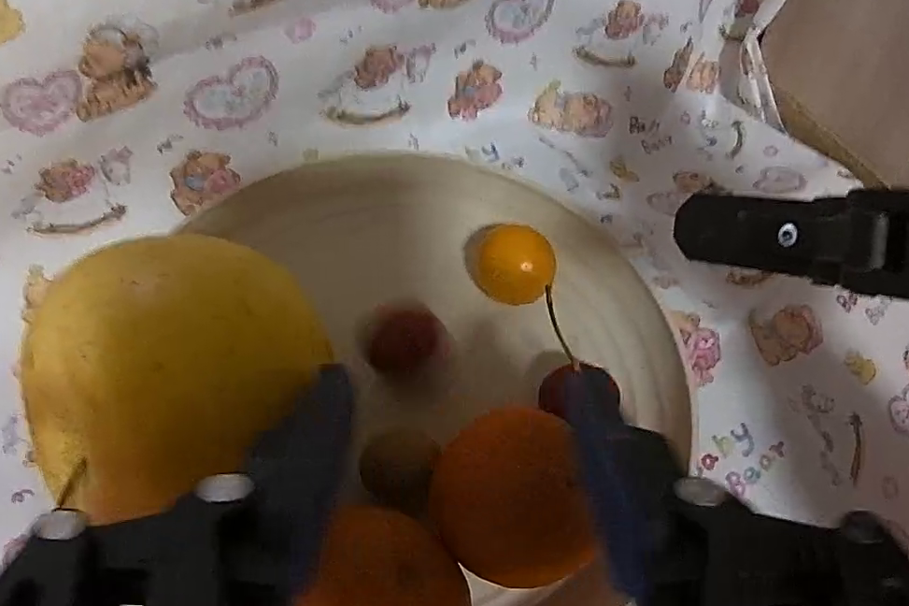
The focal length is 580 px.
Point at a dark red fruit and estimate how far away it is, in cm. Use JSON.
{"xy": [406, 342], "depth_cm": 18.7}
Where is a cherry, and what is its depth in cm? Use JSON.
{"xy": [577, 389], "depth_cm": 10.6}
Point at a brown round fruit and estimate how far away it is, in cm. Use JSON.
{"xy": [400, 468], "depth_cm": 16.5}
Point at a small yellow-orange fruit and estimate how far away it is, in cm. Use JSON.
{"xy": [514, 263], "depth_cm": 19.5}
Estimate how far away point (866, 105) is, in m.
0.28
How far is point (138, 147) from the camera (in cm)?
18.6
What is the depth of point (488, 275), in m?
0.20
